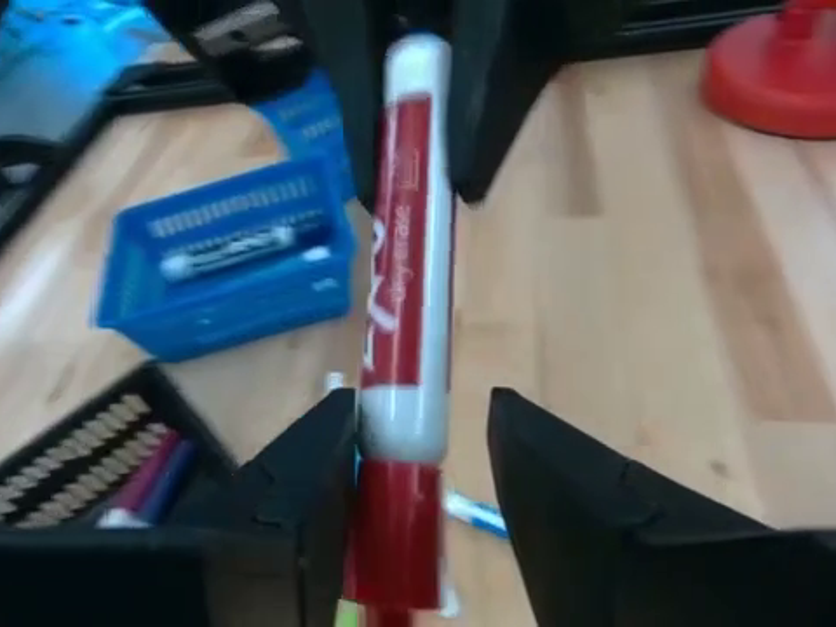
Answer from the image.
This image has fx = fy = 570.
Operator: Find the left/right offset of the blue marker seen at (481,514) relative to the tips of the gripper. Reply in plain English.
Robot: To be in line with the blue marker seen at (481,514), the fingertips should slide 3.7 cm right.
Operator: What's the vertical misalignment between the gripper heading and the blue marker seen at (481,514), seen in the wrist cam? Reply in plain English.
Robot: In the wrist view, the vertical jog that puts the tool tip in line with the blue marker seen at (481,514) is 11.1 cm down.
Operator: What is the depth value of the blue marker seen at (481,514)? Reply in plain English.
Robot: The blue marker seen at (481,514) is at a depth of 24.9 cm.
